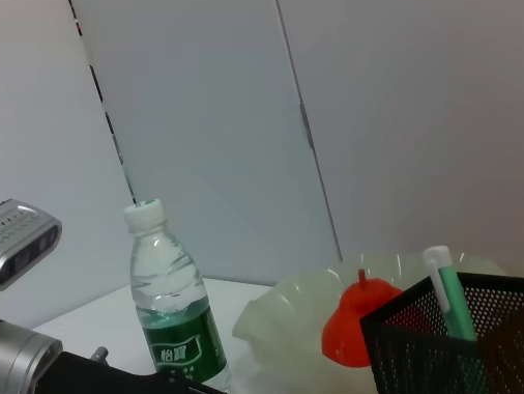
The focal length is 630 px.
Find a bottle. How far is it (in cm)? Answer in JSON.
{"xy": [170, 294], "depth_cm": 49.8}
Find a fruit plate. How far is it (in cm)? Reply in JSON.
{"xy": [283, 324], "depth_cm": 57.1}
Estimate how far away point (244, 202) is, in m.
0.775
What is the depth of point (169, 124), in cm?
84.2
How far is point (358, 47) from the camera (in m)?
0.564
